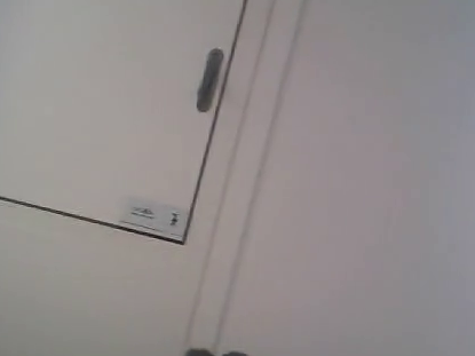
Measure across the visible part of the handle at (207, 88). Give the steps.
Real size ≈ 11.0 cm
Edge pixels: (201, 112), (219, 48)
Size in the image = √((219 − 201)² + (112 − 48)²) = 66 px
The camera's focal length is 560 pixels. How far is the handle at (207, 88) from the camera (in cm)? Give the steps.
Distance from the camera = focal length × real size / size in the image = 560 × 11.0 / 66 = 93.3 cm
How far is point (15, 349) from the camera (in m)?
1.08
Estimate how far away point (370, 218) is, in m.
0.91
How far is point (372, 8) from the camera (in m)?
0.91
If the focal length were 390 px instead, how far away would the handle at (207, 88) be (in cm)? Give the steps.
Distance from the camera = focal length × real size / size in the image = 390 × 11.0 / 66 = 65.0 cm
